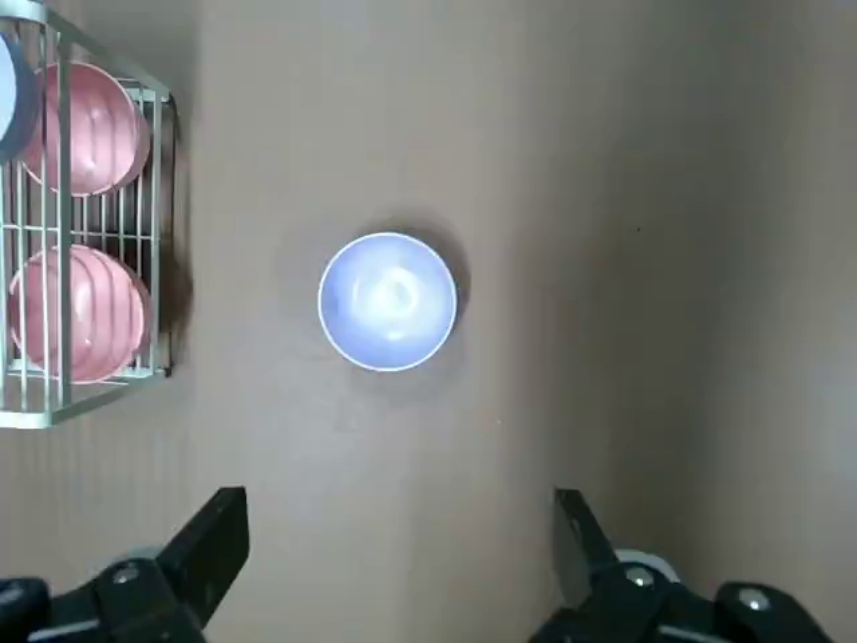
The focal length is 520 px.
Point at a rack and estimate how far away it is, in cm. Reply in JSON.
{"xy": [121, 221], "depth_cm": 54.5}
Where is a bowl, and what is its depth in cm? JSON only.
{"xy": [388, 300], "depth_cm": 55.0}
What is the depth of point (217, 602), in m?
0.124
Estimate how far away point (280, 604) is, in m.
0.592
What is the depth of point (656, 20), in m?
0.522
